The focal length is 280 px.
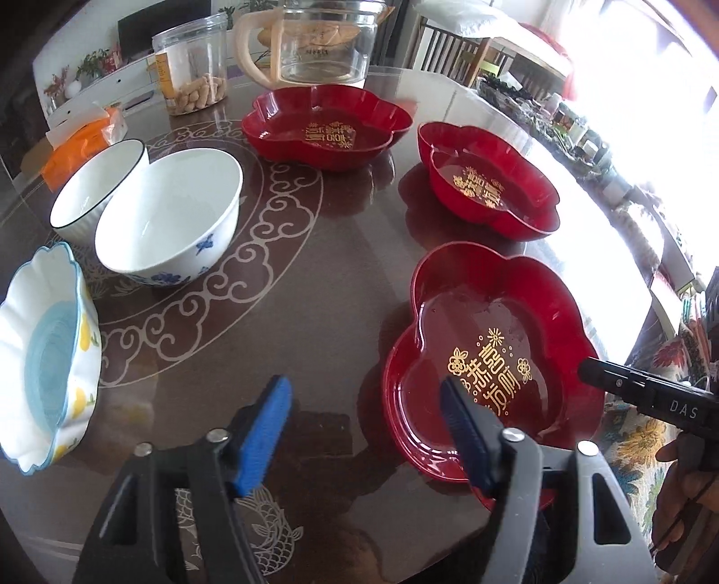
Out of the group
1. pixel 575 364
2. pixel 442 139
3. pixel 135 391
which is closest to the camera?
pixel 135 391

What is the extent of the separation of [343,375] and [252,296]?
0.081 m

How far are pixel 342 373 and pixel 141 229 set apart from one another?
184 millimetres

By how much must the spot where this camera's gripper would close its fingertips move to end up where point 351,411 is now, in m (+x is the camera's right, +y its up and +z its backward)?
(-0.007, -0.026, -0.027)

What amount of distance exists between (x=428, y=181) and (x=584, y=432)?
0.895ft

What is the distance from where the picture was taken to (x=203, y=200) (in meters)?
0.169

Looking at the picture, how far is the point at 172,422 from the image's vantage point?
0.132m

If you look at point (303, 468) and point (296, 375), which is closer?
point (303, 468)

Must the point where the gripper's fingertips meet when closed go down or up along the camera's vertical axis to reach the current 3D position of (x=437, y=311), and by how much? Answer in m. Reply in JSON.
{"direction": "up", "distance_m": 0.033}

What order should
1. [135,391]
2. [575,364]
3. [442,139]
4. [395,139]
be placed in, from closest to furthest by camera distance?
[135,391]
[575,364]
[395,139]
[442,139]

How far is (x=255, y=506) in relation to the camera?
122 mm

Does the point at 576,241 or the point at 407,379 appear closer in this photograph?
the point at 407,379

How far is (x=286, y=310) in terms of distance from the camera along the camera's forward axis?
0.583 ft

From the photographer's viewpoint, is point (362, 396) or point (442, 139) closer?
point (362, 396)

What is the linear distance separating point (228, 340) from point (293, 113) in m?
0.279

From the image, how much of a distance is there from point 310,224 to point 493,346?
0.553 feet

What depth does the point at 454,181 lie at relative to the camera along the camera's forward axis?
26.3cm

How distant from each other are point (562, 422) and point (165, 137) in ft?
1.758

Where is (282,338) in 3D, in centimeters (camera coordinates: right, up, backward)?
(-5.2, -1.9, -16.9)

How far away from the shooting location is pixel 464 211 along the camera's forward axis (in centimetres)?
22.1

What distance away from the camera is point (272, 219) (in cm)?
20.8

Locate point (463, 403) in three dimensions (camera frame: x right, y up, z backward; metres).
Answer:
(0.035, -0.034, -0.090)

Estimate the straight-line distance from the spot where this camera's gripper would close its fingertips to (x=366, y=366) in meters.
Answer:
0.041

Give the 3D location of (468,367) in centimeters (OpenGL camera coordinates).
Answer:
(7.1, -4.0, -17.6)

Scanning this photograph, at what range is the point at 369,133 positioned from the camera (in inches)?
10.94

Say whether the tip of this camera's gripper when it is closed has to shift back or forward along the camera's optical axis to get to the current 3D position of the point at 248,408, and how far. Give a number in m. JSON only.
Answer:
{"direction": "back", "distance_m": 0.045}

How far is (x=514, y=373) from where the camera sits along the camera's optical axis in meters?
0.179
